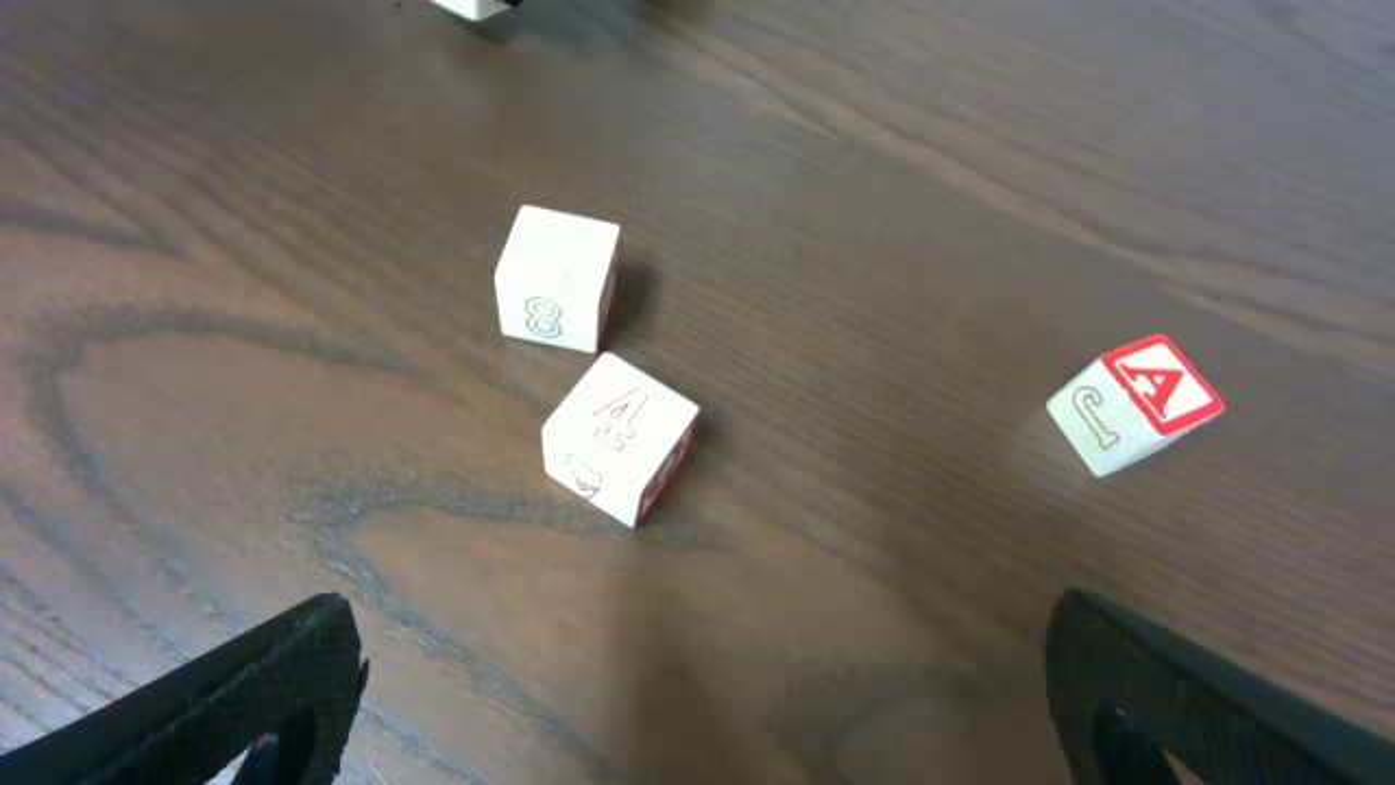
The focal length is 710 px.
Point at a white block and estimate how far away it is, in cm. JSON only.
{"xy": [617, 432], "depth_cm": 17.5}
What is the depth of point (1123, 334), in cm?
25.9
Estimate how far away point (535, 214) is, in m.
0.207
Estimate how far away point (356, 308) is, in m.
0.219
